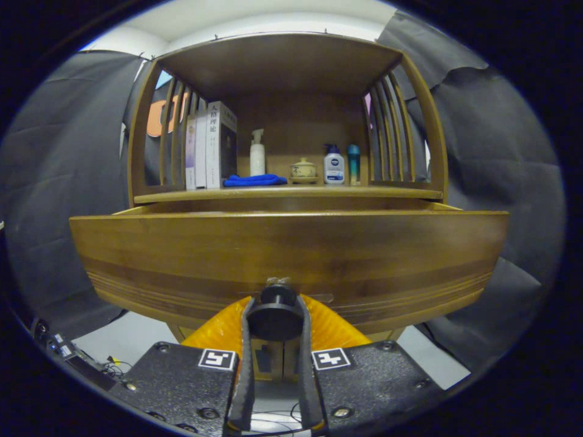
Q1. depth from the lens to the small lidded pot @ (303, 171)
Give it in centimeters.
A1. Maybe 51.5 cm.

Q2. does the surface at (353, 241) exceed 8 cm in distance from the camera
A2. Yes.

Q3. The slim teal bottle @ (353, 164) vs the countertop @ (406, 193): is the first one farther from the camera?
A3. Yes.

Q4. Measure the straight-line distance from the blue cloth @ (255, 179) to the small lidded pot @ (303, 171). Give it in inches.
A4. It comes to 5.4 in.

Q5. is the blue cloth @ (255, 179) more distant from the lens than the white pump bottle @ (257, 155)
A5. No.

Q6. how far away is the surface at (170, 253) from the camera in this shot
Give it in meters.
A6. 0.143 m, roughly.

